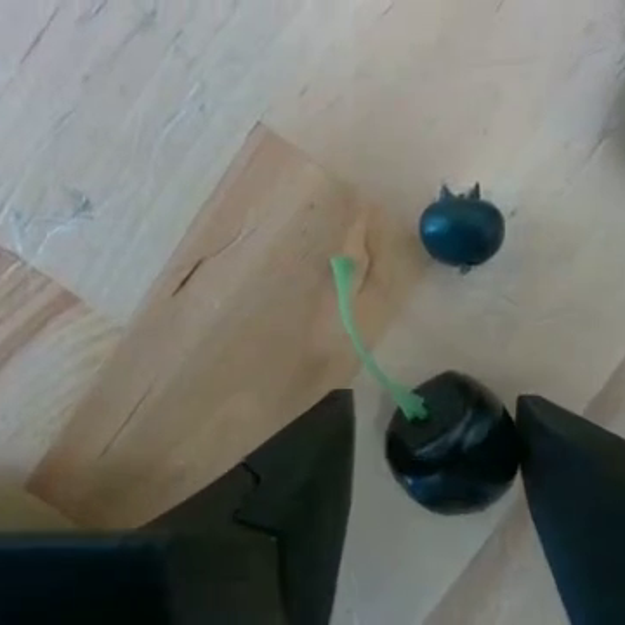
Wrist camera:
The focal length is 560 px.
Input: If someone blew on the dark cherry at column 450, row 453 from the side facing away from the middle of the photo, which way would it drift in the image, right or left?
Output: Left.
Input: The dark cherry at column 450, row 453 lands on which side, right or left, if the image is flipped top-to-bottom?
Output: Right.
